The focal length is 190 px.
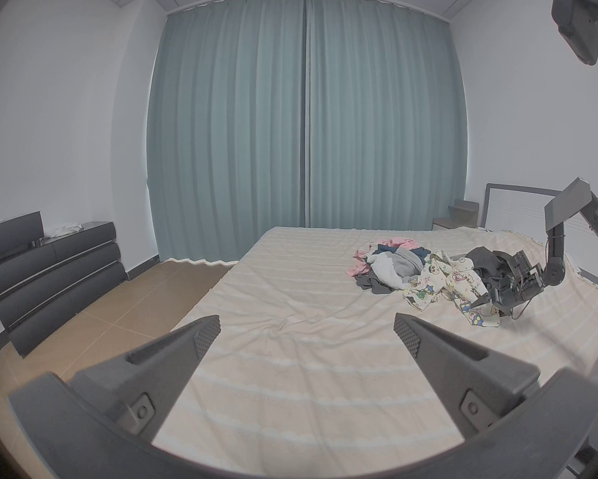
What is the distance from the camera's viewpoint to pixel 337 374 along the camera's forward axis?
0.330 m

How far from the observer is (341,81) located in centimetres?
126.8

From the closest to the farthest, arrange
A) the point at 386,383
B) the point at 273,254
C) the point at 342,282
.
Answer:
the point at 386,383
the point at 342,282
the point at 273,254

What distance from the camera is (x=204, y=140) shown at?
145.2 centimetres

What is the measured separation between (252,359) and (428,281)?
0.597 metres

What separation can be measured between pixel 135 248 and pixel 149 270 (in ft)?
0.874

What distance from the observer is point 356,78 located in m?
1.252

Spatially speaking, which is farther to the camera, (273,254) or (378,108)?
(378,108)

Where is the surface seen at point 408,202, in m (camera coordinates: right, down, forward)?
(1.039, -0.337, 1.581)

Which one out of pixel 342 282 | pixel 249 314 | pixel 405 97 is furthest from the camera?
pixel 405 97

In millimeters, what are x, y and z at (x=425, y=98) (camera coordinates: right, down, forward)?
(1224, -1343, 1262)

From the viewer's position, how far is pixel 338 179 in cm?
154.7

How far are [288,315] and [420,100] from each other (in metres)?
2.076

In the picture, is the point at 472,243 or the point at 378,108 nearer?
the point at 472,243

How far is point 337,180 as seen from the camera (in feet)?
5.082

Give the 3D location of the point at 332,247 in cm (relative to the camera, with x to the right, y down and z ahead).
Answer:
(19.2, 4.8, 105.2)

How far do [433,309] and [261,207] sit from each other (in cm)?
147.6

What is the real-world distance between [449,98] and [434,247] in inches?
65.41

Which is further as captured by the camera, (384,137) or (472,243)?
(384,137)

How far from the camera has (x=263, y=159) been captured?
4.956 feet

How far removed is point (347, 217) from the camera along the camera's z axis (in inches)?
64.94

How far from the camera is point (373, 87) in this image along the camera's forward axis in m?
1.274

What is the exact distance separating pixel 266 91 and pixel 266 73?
182mm
